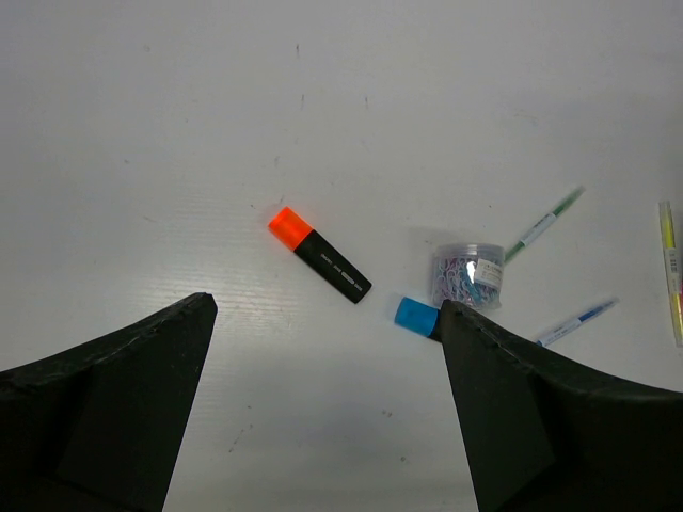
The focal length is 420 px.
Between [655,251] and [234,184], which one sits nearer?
[234,184]

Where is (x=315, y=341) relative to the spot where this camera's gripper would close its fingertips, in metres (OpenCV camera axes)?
(-0.017, 0.054, 0.213)

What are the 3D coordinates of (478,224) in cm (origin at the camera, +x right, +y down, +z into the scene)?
(13.4, -3.5, 40.8)

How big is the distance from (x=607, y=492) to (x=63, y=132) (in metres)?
0.44

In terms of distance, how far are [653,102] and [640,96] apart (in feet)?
0.06

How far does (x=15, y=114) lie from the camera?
358 mm

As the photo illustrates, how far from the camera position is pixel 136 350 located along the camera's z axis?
0.316ft

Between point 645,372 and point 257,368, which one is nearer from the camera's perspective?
point 257,368

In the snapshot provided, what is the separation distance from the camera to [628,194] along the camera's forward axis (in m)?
0.44

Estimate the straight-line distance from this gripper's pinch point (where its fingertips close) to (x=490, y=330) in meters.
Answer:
0.06

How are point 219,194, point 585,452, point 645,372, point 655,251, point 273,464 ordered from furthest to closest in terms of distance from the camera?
point 655,251 → point 645,372 → point 219,194 → point 273,464 → point 585,452

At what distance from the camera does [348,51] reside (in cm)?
42.0

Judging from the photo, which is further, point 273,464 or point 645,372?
point 645,372

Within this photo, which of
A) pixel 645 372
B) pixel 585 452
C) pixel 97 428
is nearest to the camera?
pixel 585 452

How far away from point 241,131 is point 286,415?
25.6 cm

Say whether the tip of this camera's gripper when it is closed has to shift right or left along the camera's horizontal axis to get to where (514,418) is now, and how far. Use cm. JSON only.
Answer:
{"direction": "right", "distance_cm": 4.2}

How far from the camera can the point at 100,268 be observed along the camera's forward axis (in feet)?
1.14

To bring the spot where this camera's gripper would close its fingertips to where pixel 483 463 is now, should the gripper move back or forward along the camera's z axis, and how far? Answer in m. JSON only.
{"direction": "back", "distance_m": 0.046}

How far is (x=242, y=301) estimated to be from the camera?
0.36m

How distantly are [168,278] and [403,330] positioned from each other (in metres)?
0.21

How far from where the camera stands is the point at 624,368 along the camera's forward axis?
0.41 metres

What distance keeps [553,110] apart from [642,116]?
0.11 m

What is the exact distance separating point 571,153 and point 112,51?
0.47 metres

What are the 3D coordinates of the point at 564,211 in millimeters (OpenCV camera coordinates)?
(228, -49, 426)

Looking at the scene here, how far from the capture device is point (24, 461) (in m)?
0.06

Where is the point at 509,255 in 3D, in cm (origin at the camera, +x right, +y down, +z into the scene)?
(16.3, -0.4, 40.5)

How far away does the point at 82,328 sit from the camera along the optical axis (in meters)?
0.34
